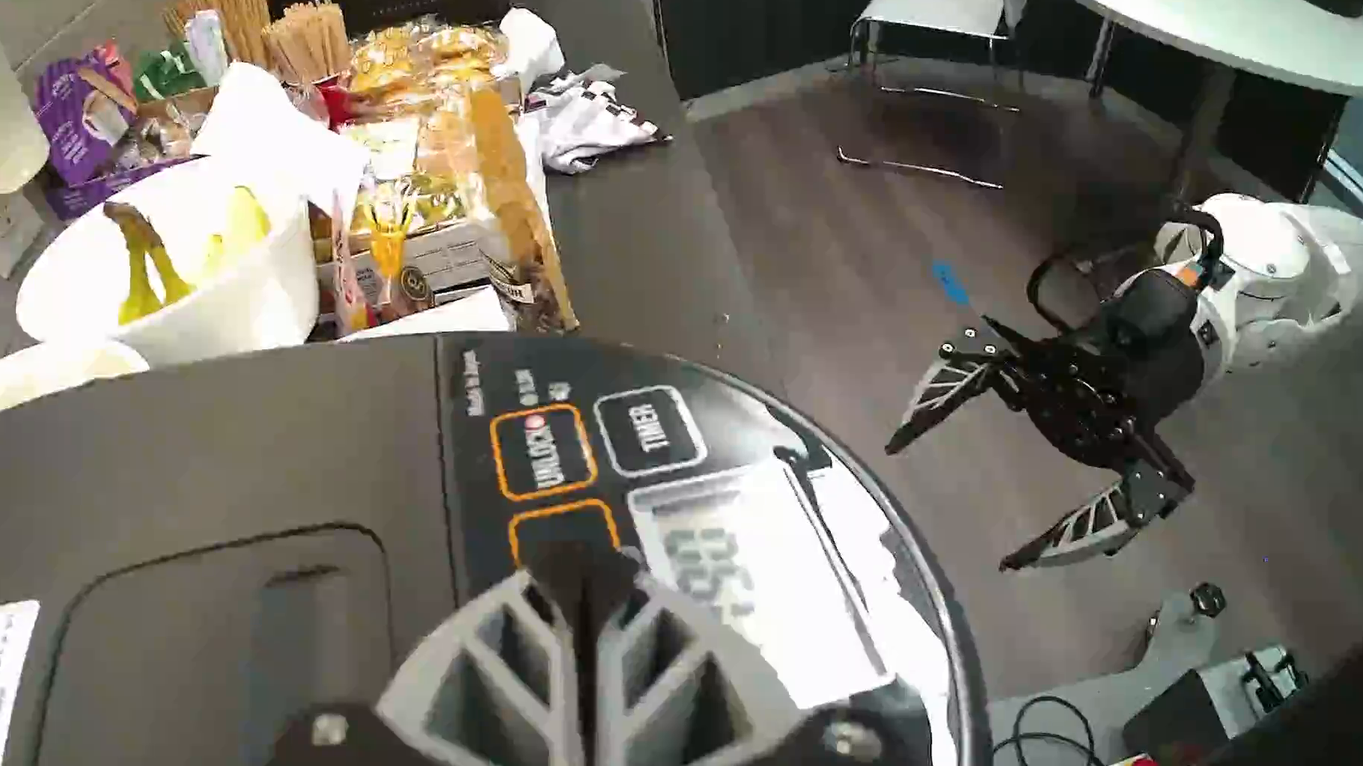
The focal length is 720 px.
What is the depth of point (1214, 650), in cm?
117.9
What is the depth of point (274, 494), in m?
0.138
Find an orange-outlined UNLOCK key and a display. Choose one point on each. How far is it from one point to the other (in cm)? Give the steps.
Orange-outlined UNLOCK key: at (540, 446), depth: about 14.1 cm
Display: at (733, 538), depth: about 12.3 cm
Offset across the image: about 3.7 cm
Depth offset = 14.1 - 12.3 = 1.8 cm
Total distance = sqrt(offset across the image^2 + depth offset^2) = sqrt(3.7^2 + 1.8^2) = 4.1 cm
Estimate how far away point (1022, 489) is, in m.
1.479
